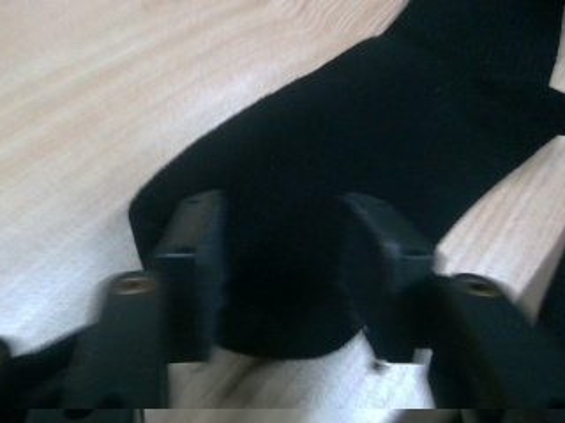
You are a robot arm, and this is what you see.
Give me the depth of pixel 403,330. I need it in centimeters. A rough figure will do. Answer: I'd say 7 cm.
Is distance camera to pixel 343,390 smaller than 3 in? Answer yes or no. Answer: no
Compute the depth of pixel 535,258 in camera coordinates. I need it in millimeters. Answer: Approximately 150 mm.
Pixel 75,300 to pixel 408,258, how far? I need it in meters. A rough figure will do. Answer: I get 0.10 m.
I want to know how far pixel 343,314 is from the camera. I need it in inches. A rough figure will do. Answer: 4 in or so.
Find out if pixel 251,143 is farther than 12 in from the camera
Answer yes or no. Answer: no
